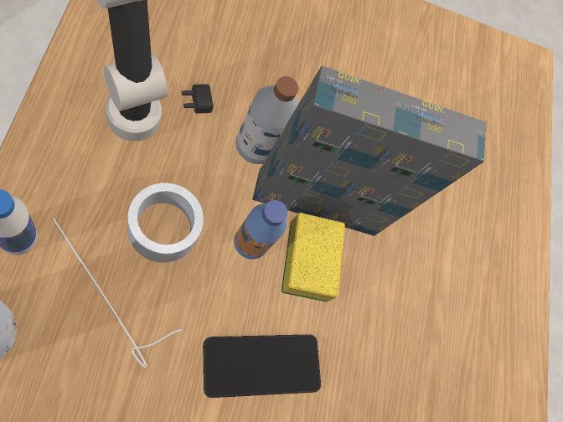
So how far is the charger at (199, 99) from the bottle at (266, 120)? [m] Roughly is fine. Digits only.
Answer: 0.15
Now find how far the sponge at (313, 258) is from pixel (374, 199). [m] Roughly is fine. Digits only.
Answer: 0.12
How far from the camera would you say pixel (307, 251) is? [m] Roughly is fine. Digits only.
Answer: 0.78
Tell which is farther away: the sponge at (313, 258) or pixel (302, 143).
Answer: sponge at (313, 258)
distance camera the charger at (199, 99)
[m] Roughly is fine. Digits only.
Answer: 0.83
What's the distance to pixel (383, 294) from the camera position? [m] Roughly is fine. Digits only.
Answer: 0.83
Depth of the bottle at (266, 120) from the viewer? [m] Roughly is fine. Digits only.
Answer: 0.73
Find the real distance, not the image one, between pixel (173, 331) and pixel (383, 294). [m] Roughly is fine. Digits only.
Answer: 0.32
